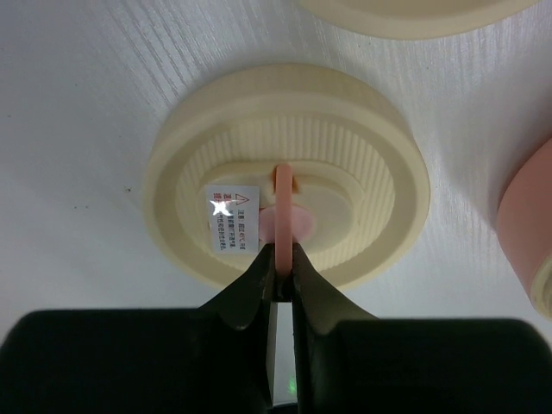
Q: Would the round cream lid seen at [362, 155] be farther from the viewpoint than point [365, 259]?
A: no
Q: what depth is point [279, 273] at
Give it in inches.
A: ~4.9 in
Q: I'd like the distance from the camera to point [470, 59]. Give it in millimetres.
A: ~110 mm
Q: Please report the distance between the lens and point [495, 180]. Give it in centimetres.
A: ~14.7 cm
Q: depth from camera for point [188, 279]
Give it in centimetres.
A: ~19.4 cm
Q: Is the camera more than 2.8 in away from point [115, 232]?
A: yes
